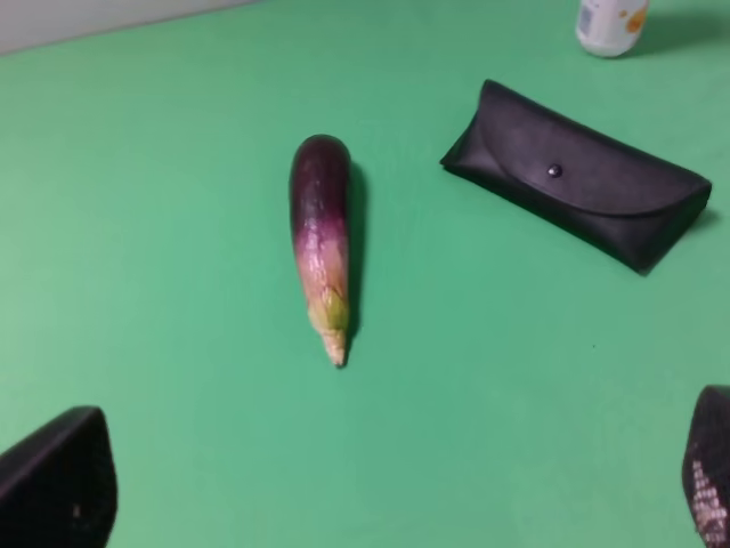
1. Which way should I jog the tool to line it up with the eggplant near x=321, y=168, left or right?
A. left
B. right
A
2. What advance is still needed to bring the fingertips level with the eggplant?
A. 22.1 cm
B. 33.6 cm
B
